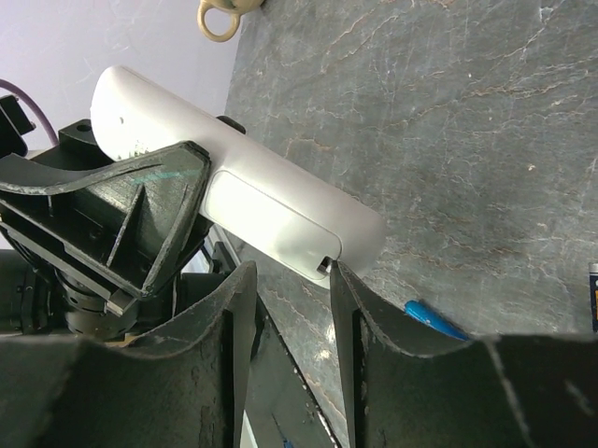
Q: what is distance of the spot at x=384, y=98 to the camera
Report lengths in cm.
A: 24.9 cm
Q: Depth of the spot at x=386, y=203 from the viewer? Report lengths in cm.
A: 23.9 cm
Q: If you measured straight from the spot at x=412, y=77 to the spot at x=333, y=254 with a ruler, what would you get? Report lengths in cm.
A: 14.4 cm
Q: Tell me how far into the scene the spot at x=287, y=35 sits, measured from the camera. Report lengths in cm.
A: 40.3 cm
Q: How much distance separates the camera from the spot at x=333, y=254? Report lengths in cm.
A: 14.6 cm
